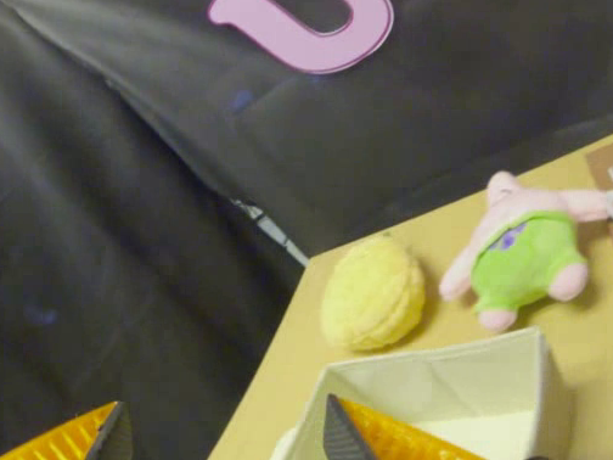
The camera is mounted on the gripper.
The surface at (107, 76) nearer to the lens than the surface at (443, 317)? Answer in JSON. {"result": false}
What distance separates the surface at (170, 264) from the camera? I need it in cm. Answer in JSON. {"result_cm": 78.1}
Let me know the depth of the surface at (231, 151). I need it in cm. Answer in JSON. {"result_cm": 89.2}
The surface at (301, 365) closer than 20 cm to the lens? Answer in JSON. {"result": false}
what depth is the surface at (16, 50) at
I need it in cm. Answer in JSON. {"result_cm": 69.8}
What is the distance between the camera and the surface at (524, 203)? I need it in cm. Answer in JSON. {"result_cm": 38.4}
